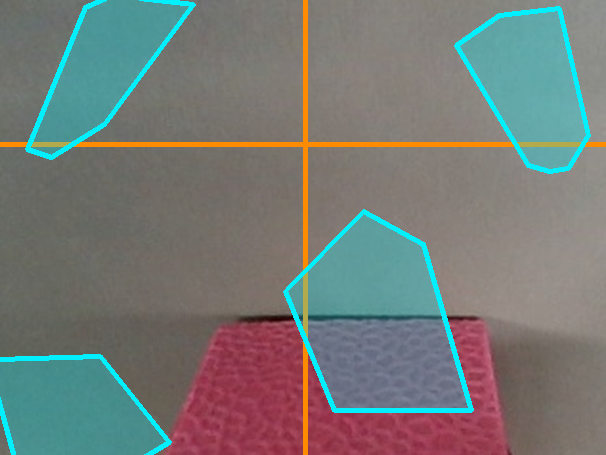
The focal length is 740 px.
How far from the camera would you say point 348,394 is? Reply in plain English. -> Roughly 14.4 cm.
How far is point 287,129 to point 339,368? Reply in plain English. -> My estimate is 5.0 cm.
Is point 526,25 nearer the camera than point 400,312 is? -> Yes
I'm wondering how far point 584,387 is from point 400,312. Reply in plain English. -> Somewhere around 4.5 cm.
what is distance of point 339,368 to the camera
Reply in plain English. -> Maybe 15.2 cm.
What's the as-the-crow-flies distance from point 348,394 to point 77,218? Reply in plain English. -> It comes to 6.9 cm.
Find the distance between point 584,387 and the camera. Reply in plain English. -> About 16.2 cm.
